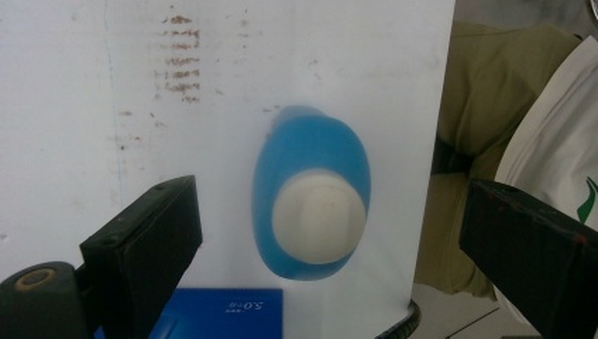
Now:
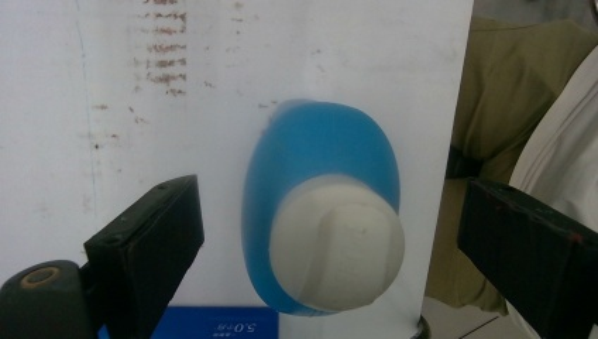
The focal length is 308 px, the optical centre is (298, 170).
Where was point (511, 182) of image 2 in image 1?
[497, 176]
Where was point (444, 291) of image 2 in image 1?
[438, 278]
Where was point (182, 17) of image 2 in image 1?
[196, 34]
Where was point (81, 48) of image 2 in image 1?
[108, 63]
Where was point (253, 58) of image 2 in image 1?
[257, 69]
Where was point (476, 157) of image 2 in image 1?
[467, 153]
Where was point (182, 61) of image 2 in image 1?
[196, 72]
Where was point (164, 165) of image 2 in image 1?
[181, 164]
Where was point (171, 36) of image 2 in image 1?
[186, 50]
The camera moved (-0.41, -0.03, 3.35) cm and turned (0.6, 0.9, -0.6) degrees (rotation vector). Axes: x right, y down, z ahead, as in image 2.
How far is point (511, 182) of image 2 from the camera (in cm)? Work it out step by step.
Match in image 1: (497, 176)
Lens distortion: small
With the camera's turn undone = (497, 176) rotated by (-0.6, -0.9, 0.6) degrees = (490, 181)
Shift in x = 490 - 511 = -21 px
Pixels from centre = 490 - 298 = 192 px
Depth = (focal length · move right - pixels from centre · move ahead) / shift = (308 · (-0.41) - 192 · 3.35) / (-21) = (-126.28 - 643.2) / (-21) = -769.48 / (-21) = 36.6 cm
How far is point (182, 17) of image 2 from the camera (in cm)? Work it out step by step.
Match in image 1: (196, 34)
Lens distortion: small
With the camera's turn undone = (196, 34) rotated by (-0.6, -0.9, 0.6) degrees = (193, 36)
Shift in y = 36 - 17 = 19 px
Pixels from centre = 36 - 170 = -134 px
Depth = (focal length · move down - pixels from centre · move ahead) / shift = (308 · (-0.03) - (-134) · 3.35) / 19 = (-9.24 - (-448.9)) / 19 = 439.66 / 19 = 23.1 cm
